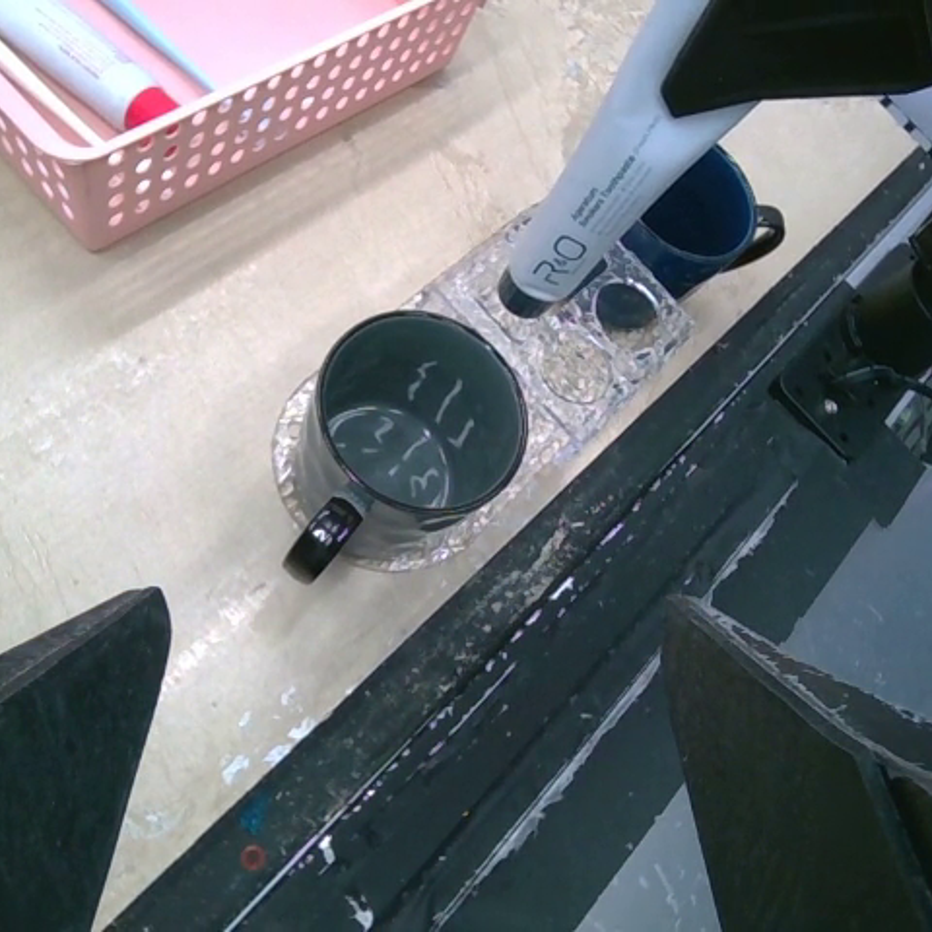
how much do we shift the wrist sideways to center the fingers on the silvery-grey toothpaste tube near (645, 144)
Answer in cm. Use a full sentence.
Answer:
The horizontal offset in the image from the tool tip to the silvery-grey toothpaste tube near (645, 144) is 7.2 centimeters to the right.
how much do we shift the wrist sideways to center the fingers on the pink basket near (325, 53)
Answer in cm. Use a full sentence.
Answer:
The horizontal offset in the image from the tool tip to the pink basket is 5.5 centimeters to the left.
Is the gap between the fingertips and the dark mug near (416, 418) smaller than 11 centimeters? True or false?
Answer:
false
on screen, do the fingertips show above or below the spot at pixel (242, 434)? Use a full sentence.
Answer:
In the frame, the fingertips are below the spot at pixel (242, 434).
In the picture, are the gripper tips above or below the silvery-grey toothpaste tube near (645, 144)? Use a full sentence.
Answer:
The gripper tips appear below the silvery-grey toothpaste tube near (645, 144) in the picture.
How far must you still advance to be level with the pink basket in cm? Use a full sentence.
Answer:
Depth-wise, along the approach, the pink basket lies in front of the fingers by 33.6 centimeters.
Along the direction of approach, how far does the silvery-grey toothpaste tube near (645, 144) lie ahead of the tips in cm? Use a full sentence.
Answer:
Moving straight along its axis, the tool tip reaches the level of the silvery-grey toothpaste tube near (645, 144) after 19.1 centimeters.
